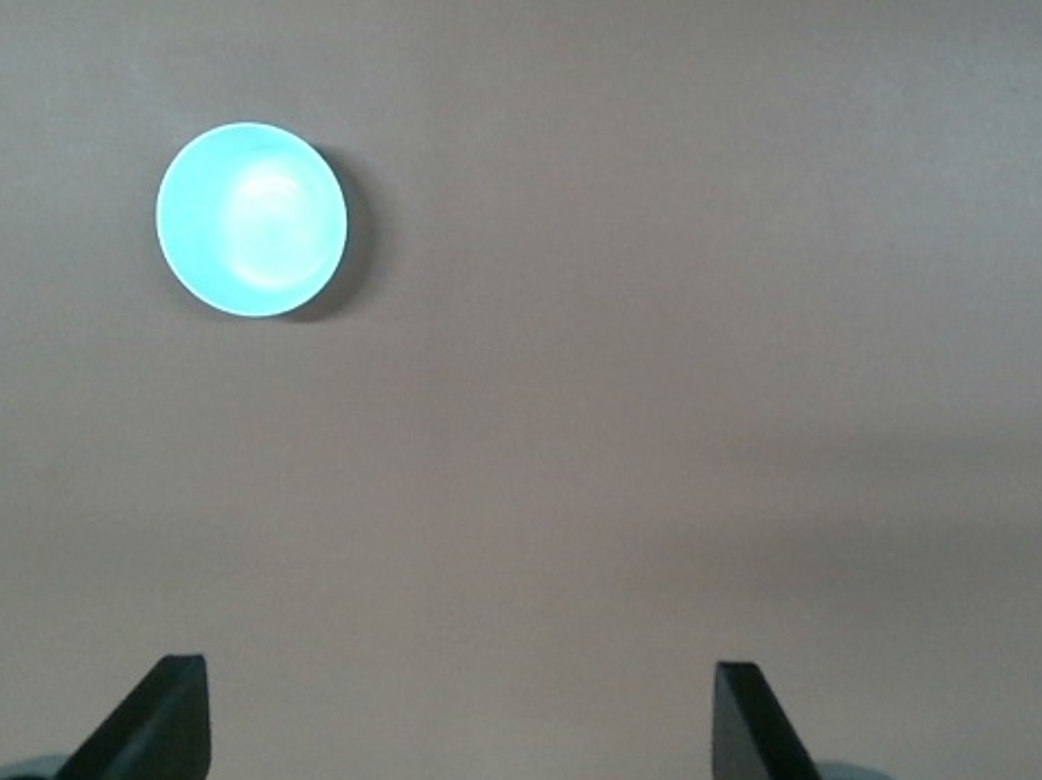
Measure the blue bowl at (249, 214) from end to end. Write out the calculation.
Real size ≈ 12.3 cm
Edge pixels: (251, 123), (251, 316)
Size in pixels = 316 − 123 = 193 px
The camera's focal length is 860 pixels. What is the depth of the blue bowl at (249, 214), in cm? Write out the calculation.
Distance from the camera = focal length × real size ÷ size in pixels = 860 × 12.3 ÷ 193 = 54.8 cm
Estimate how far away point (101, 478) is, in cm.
60.6
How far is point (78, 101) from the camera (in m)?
0.570
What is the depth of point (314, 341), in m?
0.591
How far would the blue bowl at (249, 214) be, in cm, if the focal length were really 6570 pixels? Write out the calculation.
Distance from the camera = focal length × real size ÷ size in pixels = 6570 × 12.3 ÷ 193 = 418.7 cm
